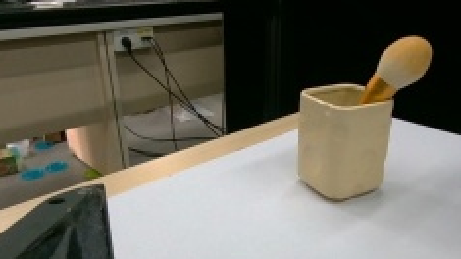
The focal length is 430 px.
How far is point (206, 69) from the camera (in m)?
1.945
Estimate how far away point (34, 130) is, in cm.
152.8
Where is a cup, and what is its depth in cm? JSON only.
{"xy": [344, 126], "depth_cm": 42.8}
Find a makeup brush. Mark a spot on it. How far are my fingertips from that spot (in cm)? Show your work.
Where the fingertips would meet: pixel (306, 201), depth ~ 11.4 cm
Makeup brush: pixel (407, 55), depth ~ 41.9 cm
Ahead = object depth - fingertip depth = 41.9 - 11.4 = 30.5 cm
Right of the fingertips ~ 12.5 cm
Down from the fingertips ~ -12.3 cm
Total distance = sqrt(ahead**2 + right**2 + down**2) = sqrt(30.5**2 + 12.5**2 + (-12.3)**2) = 35.2 cm
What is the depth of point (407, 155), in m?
0.600
